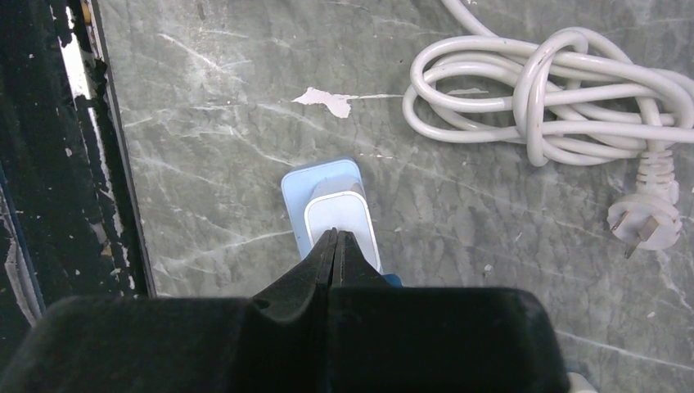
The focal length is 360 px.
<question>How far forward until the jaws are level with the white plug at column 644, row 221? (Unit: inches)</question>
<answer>1.3 in</answer>
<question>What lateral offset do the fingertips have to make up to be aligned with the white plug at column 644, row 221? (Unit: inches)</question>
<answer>right 6.6 in</answer>
